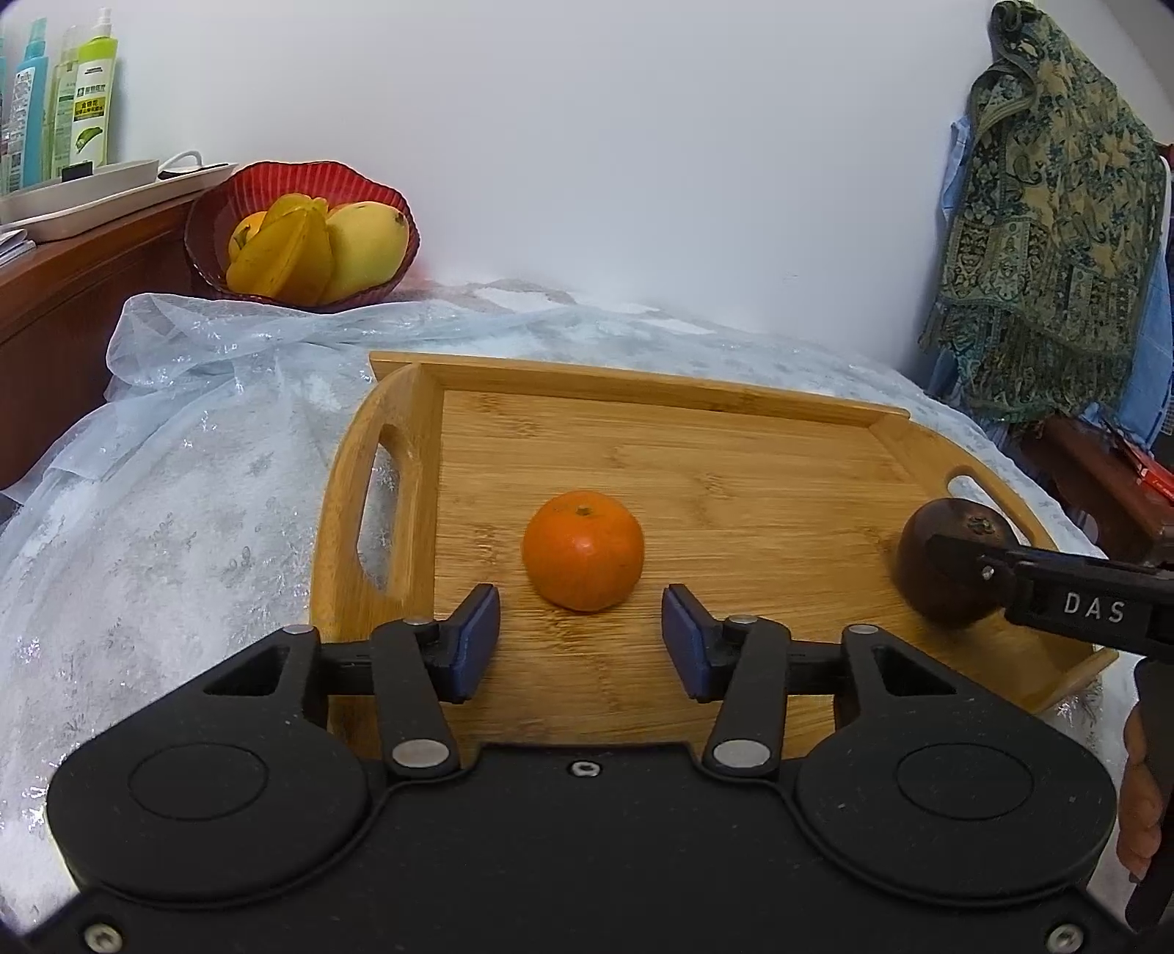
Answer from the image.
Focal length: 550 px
1. Which one is closer to the lens, the red bowl or the wooden tray, in this image?
the wooden tray
2. Which one is closer to the lens, the small orange near (580, 544) or the patterned shawl, in this image?
the small orange
3. Find the true width of the small orange near (580, 544). Give it in centimeters. A rough figure will do.
about 4 cm
